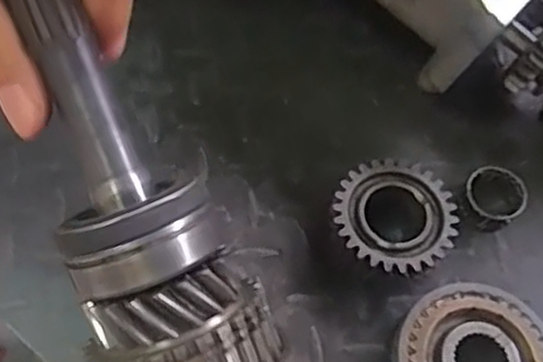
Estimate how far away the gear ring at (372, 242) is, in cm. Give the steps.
Edge pixels: (333, 218), (459, 219)
Actual size ≈ 7.0 cm
Size in the image = √((459 − 333)² + (219 − 218)²) = 126 px
Focal length ≈ 710 px
Depth = focal length × actual size ÷ size in the image = 710 × 7.0 ÷ 126 = 39.4 cm
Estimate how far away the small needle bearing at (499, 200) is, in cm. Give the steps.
Edge pixels: (491, 165), (491, 231)
Actual size ≈ 3.7 cm
Size in the image = 231 − 165 = 66 px
Depth = focal length × actual size ÷ size in the image = 710 × 3.7 ÷ 66 = 39.8 cm
